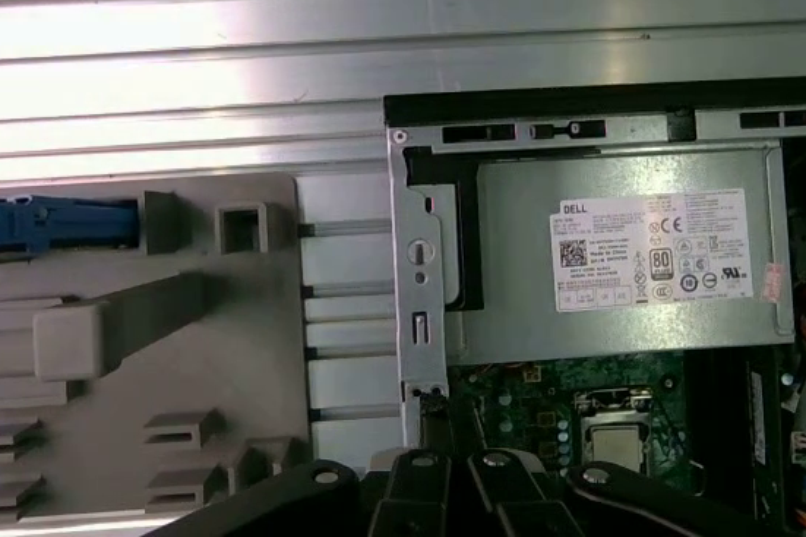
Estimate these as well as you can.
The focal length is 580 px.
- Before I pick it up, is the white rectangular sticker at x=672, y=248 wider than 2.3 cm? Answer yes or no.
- Yes.
